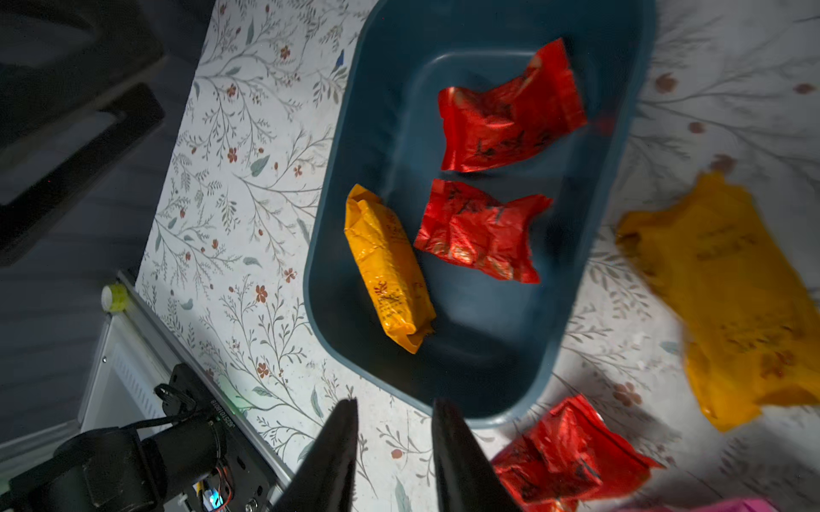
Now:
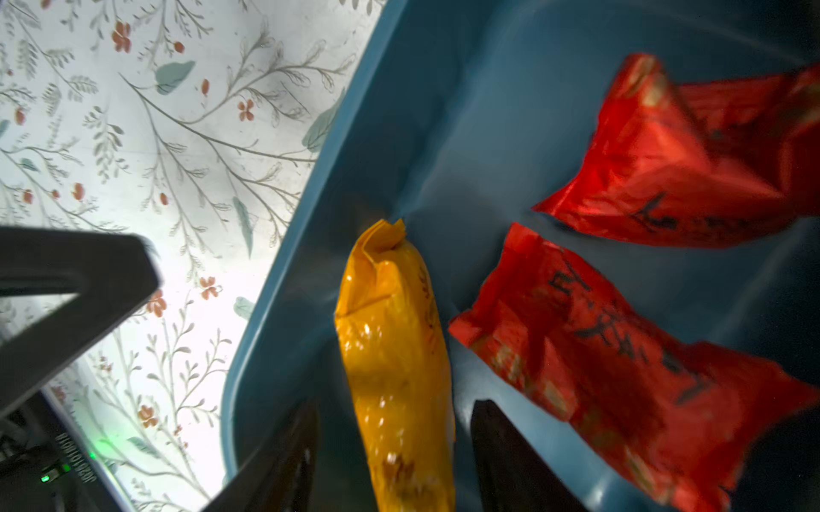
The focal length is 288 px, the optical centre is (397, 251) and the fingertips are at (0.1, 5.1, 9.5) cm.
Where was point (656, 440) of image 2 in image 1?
[493, 244]
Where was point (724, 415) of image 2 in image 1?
[515, 220]
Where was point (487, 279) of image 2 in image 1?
[423, 210]
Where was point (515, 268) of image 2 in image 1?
[437, 200]
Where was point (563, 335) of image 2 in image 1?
[455, 219]
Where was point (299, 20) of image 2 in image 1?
[317, 118]
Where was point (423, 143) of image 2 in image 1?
[383, 156]
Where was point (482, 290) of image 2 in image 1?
[422, 216]
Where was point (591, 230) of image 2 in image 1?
[469, 169]
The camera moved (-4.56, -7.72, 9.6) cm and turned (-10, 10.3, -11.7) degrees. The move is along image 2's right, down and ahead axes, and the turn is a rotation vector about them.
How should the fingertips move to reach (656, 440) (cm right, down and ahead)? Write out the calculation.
Match in image 1: (493, 244)
Lens distortion: small
Without the rotation = (493, 244) rotated by (10, -10.3, 11.7) degrees = (444, 209)
Disparity in y = 209 - 440 = -231 px
Pixels from centre = 209 - 251 = -42 px
Depth = (focal length * move down - pixels from centre * move ahead) / disparity = (288 * (-7.72) - (-42) * 9.6) / (-231) = (-2223.36 - (-403.2)) / (-231) = -1820.16 / (-231) = 7.9 cm
Right of the camera ≈ 7.1 cm
Down from the camera ≈ 4.9 cm
From the fingertips = (right, down, depth) - fingertips = (7.1, 4.9, 7.9) - (0.1, 5.1, 9.5) = (7.0, -0.2, -1.6) cm
Between the fingers? no
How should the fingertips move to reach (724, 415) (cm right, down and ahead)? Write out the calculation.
Match in image 1: (515, 220)
Lens distortion: small
Without the rotation = (515, 220) rotated by (10, -10.3, 11.7) degrees = (469, 190)
Disparity in x = 469 - 724 = -255 px
Pixels from centre = 469 - 397 = 72 px
Depth = (focal length * move right - pixels from centre * move ahead) / disparity = (288 * (-4.56) - 72 * 9.6) / (-255) = (-1313.28 - 691.2) / (-255) = -2004.48 / (-255) = 7.9 cm
Right of the camera ≈ 9.1 cm
Down from the camera ≈ 4.2 cm
From the fingertips = (right, down, depth) - fingertips = (9.1, 4.2, 7.9) - (0.1, 5.1, 9.5) = (9.0, -0.9, -1.6) cm
Between the fingers? no
